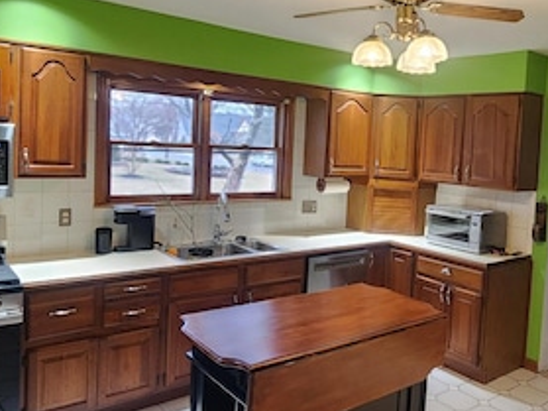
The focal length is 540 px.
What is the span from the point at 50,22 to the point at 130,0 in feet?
1.49

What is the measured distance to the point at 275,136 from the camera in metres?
4.46

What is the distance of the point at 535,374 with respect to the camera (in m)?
4.00

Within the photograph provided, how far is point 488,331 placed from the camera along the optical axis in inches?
150

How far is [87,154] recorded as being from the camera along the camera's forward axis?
357cm

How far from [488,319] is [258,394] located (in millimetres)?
2377

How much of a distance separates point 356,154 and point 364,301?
2.11m

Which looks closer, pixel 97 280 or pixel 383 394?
pixel 383 394

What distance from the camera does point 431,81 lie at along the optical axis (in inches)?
176

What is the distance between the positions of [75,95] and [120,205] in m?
0.82

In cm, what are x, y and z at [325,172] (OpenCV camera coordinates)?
(45, -28, 448)

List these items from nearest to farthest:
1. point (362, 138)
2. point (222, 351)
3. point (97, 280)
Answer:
point (222, 351), point (97, 280), point (362, 138)

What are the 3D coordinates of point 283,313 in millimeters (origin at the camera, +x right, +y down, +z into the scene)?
(64, 500, 2582)

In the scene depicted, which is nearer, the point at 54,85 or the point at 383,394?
the point at 383,394

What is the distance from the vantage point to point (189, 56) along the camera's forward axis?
12.1ft

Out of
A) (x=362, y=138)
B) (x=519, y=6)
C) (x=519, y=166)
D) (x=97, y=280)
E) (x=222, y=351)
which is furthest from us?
(x=362, y=138)

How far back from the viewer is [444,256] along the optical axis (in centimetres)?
405

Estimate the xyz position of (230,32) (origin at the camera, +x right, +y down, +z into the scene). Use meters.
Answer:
(-0.28, -1.23, 3.85)

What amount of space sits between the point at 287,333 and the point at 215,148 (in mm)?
2083

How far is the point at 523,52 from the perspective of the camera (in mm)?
3714

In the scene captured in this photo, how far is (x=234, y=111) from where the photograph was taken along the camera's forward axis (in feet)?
13.8

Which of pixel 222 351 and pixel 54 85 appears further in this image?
pixel 54 85

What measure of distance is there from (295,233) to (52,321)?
6.98 feet
